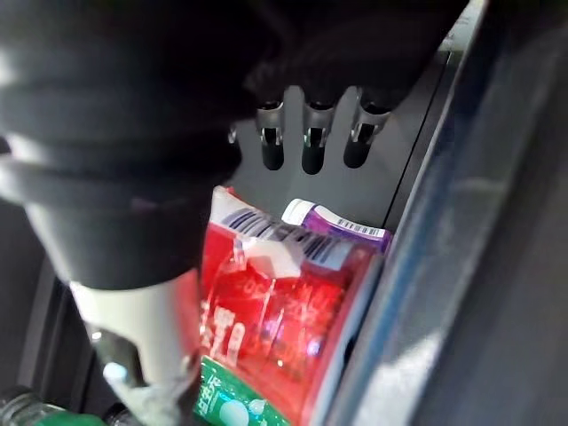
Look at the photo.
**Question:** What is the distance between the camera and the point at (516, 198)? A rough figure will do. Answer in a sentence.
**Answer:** Along the camera's viewing axis, the point at (516, 198) is 9 cm out.

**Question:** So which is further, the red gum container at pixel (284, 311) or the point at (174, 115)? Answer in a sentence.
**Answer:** Between the red gum container at pixel (284, 311) and the point at (174, 115), the more distant from the lens is the red gum container at pixel (284, 311).

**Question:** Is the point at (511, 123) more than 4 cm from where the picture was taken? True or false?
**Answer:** true

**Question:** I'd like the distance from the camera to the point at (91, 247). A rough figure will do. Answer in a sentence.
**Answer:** The camera sees the point at (91, 247) at a depth of 6 cm.

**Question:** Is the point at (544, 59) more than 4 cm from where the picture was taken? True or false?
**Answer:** true

